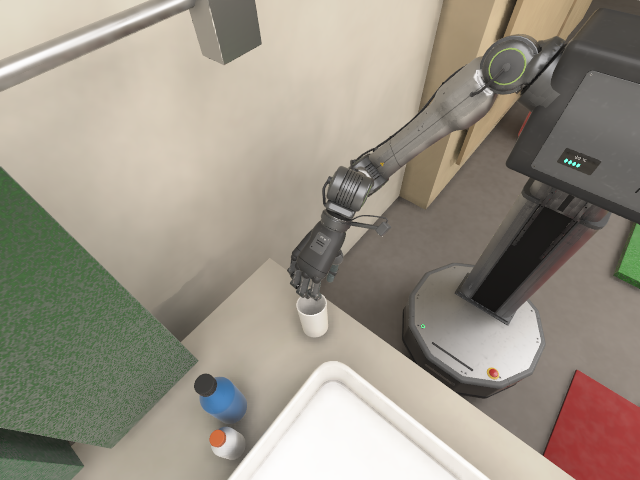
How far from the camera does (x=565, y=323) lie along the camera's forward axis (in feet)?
5.888

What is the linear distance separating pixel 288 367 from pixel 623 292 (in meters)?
2.003

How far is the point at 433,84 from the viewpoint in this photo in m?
1.668

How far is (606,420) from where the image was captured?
1518 mm

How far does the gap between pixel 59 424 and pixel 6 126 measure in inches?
18.52

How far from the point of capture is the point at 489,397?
160.1 centimetres

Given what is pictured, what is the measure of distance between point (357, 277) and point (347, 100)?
104.3cm

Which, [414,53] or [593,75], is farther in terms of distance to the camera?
[414,53]

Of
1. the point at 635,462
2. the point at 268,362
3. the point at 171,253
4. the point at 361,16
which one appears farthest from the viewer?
the point at 635,462

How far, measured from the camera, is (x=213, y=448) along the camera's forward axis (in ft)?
2.200

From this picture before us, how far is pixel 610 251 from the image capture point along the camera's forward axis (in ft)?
6.693

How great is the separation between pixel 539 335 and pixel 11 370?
1719mm

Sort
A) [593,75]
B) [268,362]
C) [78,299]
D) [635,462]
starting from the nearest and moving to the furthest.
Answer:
[78,299], [593,75], [268,362], [635,462]

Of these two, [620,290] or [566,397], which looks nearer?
[566,397]

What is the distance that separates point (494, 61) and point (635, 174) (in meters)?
0.346

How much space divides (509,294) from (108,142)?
143.9 centimetres

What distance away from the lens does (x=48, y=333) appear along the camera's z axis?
461 millimetres

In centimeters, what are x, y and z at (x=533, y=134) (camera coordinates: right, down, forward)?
(45.4, -22.5, 74.3)

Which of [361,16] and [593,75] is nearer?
[593,75]

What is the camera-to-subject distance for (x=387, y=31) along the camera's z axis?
3.939 ft

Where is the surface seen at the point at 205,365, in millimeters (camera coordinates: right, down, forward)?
(-283, 310, 862)

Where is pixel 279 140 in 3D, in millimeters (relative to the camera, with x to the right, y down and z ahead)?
(-121, -296, 1040)

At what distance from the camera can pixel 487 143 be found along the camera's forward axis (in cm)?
262.5
